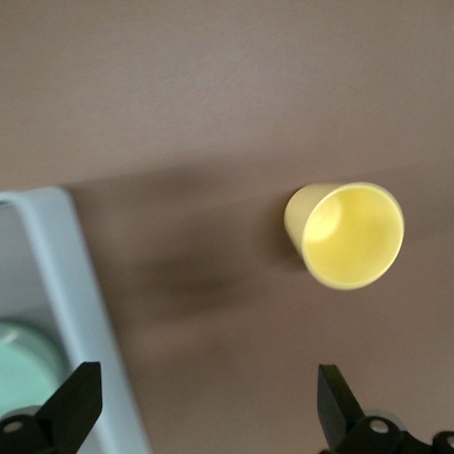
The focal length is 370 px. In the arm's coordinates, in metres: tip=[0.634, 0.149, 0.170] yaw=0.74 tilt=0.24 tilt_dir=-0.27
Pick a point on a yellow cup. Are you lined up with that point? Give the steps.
Yellow cup: at (345, 235)
Spot straight below the gripper: (197, 246)
Gap right in the picture ≈ 0.133 m
Gap up in the picture ≈ 0.005 m
Picture right, in the arm's axes = (cos(yaw), sin(yaw)) = (cos(0.74), sin(0.74)) = (0.738, 0.674)
Picture up, in the arm's axes = (-sin(yaw), cos(yaw)) = (-0.674, 0.738)
Move = gap right × picture right + gap up × picture up = 0.133 × (0.738, 0.674) + 0.005 × (-0.674, 0.738) = (0.095, 0.093) m
New position = tip + move = (0.634, 0.149) + (0.095, 0.093) = (0.729, 0.242) m
Distance to move = √(0.095² + 0.093²) = 0.133 m
Lined up (within 0.02 m)? 0.133 ≥ 0.02, so no
